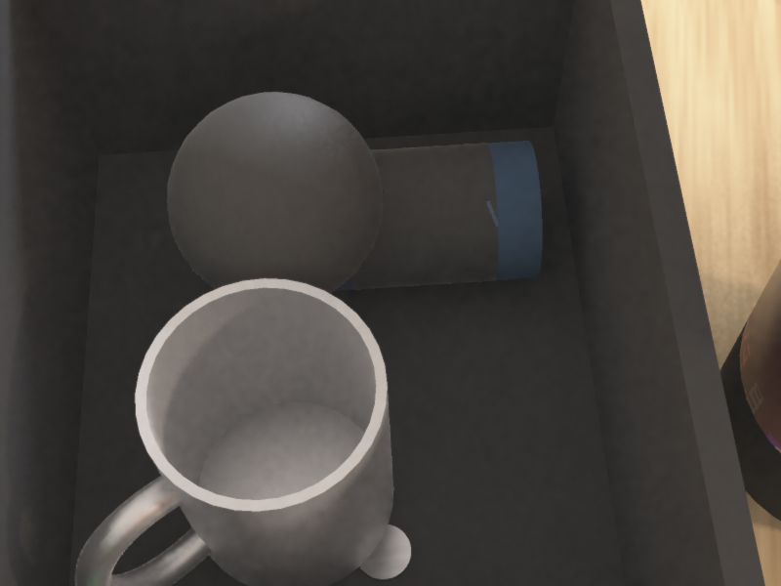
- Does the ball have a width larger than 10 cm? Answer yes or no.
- No
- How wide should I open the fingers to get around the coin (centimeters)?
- About 1.2 cm
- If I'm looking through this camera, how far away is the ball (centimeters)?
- About 32.9 cm
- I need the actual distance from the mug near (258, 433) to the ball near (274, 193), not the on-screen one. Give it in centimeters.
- About 10.6 cm
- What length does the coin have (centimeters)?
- About 1.8 cm
